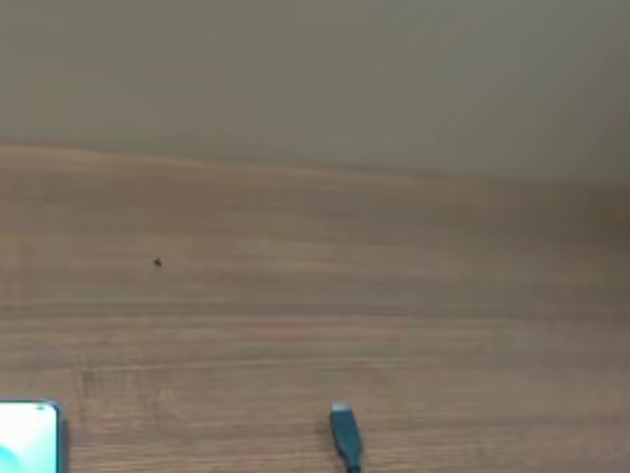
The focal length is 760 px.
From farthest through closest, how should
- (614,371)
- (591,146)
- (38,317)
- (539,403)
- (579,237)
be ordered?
1. (591,146)
2. (579,237)
3. (614,371)
4. (539,403)
5. (38,317)

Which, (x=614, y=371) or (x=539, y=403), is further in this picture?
(x=614, y=371)

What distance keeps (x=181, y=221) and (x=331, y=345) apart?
15.6 cm

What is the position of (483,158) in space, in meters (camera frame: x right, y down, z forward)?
(0.160, -0.076, 0.763)

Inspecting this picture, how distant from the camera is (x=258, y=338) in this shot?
1.434ft

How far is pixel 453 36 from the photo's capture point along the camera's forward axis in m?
0.682

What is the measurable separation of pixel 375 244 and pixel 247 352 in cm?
18.8

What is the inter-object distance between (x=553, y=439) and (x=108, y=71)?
1.340 ft

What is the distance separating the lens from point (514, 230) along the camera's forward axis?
0.676 m

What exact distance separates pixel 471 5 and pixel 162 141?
28.9 centimetres

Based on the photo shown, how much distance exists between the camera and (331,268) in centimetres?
53.4

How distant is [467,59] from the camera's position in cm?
69.9

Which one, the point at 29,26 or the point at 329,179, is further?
the point at 329,179

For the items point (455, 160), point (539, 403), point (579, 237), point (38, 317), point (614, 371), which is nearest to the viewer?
point (38, 317)

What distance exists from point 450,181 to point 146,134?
0.296 m

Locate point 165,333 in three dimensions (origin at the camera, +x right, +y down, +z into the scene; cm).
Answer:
(-8.4, 5.4, 41.8)

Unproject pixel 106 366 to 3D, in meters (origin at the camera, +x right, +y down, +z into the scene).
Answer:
(-0.107, 0.067, 0.378)

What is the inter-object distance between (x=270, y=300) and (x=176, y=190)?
149mm

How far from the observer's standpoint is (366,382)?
1.398 ft

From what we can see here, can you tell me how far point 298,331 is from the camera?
453 millimetres

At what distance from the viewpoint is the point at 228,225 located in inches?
21.60

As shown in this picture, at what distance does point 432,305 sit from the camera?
52.3 cm
